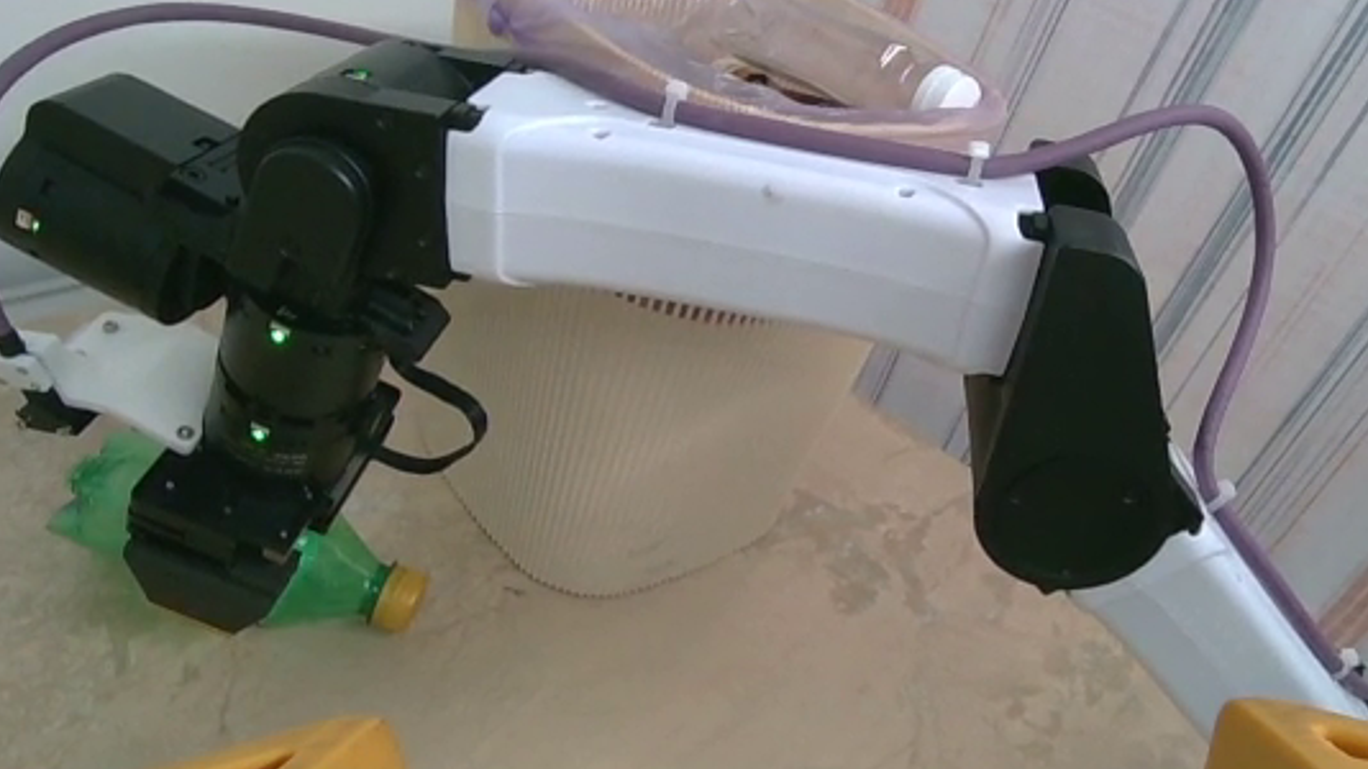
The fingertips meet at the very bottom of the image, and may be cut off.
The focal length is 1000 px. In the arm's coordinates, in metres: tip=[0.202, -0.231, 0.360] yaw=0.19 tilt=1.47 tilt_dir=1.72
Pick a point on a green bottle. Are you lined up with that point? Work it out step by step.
Green bottle: at (342, 583)
Spot straight below the gripper: below the image
Offset right in the image ≈ -0.123 m
Offset up in the image ≈ 0.284 m
Image right, in the arm's axes = (cos(yaw), sin(yaw)) = (cos(0.19), sin(0.19)) = (0.982, 0.189)
Image up, in the arm's axes = (-sin(yaw), cos(yaw)) = (-0.189, 0.982)
Move = offset right * image right + offset up * image up = -0.123 * (0.982, 0.189) + 0.284 * (-0.189, 0.982) = (-0.174, 0.256) m
Target = tip + move = (0.202, -0.231) + (-0.174, 0.256) = (0.028, 0.025) m
Length of the move = sqrt((-0.174)^2 + 0.256^2) = 0.310 m
Lined up (within 0.02 m)? 0.310 >= 0.02, so no
